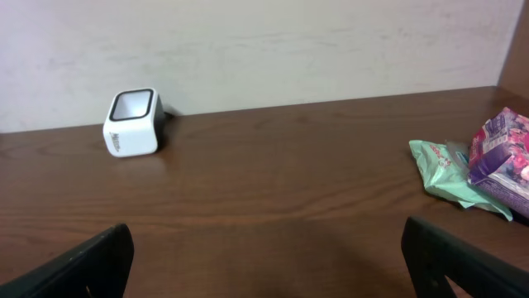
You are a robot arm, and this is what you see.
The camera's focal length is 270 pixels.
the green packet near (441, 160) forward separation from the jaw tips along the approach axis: 9.2 in
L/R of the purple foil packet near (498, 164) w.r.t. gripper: Right
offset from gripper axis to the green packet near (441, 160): 9.0 in to the right; 3.3 in down
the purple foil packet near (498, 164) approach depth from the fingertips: 6.8 in
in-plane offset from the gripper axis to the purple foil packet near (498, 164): 9.6 in to the right; 2.3 in down
